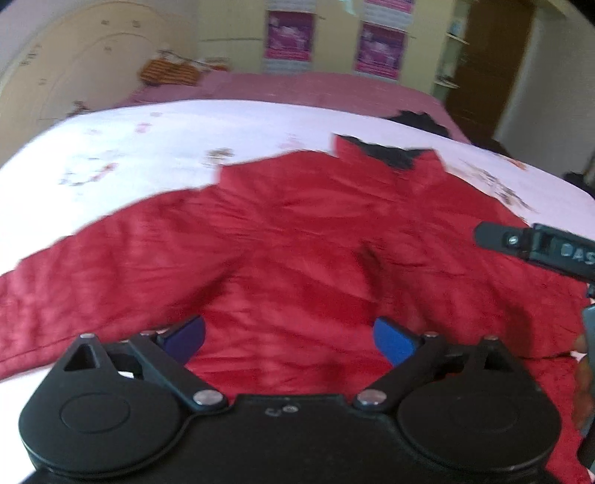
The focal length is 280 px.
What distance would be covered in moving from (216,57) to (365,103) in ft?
4.694

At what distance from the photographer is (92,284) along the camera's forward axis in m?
0.202

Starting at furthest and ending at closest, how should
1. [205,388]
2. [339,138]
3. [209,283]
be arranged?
[339,138] > [209,283] > [205,388]

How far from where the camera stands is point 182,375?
0.070 m

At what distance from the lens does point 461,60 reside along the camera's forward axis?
181.3 centimetres

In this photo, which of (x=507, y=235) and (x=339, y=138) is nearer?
(x=507, y=235)

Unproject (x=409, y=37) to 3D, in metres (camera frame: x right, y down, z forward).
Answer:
(0.920, -1.703, 1.519)

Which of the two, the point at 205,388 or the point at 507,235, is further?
the point at 507,235

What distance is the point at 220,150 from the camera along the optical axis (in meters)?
0.370

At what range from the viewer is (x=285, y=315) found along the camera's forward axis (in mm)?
208

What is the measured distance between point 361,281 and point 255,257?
9.4 centimetres

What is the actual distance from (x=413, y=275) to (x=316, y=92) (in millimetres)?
1320

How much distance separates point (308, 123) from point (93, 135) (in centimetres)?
41.6

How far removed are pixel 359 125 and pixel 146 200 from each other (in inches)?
15.27

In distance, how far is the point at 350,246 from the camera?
0.258 meters

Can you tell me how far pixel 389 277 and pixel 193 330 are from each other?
0.180 metres

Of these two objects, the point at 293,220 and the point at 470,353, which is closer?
the point at 470,353

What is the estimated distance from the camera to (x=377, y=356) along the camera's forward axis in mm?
189

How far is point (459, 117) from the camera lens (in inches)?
89.88

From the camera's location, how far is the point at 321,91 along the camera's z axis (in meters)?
1.252

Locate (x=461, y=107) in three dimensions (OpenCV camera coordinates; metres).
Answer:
(1.767, -1.546, 2.185)

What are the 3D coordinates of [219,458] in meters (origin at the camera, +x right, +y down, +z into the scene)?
(-0.014, 0.040, 0.042)

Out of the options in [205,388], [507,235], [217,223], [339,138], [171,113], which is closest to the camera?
[205,388]
